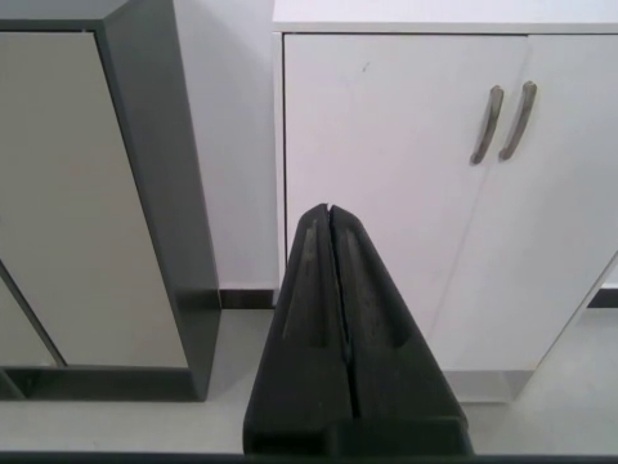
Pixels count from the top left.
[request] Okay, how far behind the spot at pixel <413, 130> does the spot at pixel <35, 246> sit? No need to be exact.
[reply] 9 cm
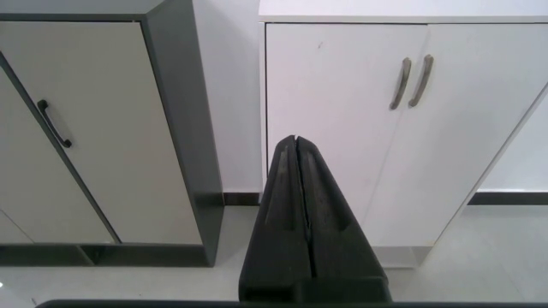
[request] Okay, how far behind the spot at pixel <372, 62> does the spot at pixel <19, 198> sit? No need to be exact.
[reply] 21 cm
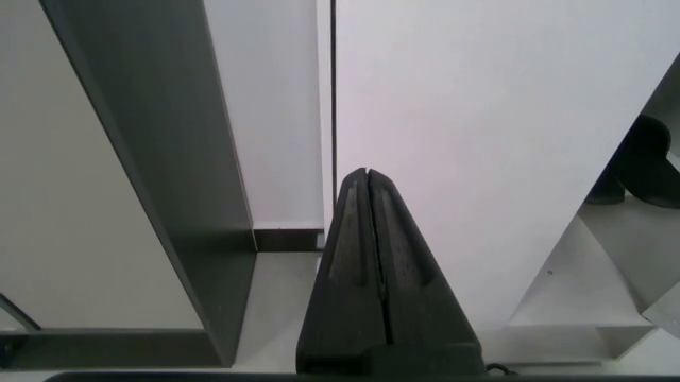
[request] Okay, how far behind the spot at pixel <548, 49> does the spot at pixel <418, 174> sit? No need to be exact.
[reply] 7 cm
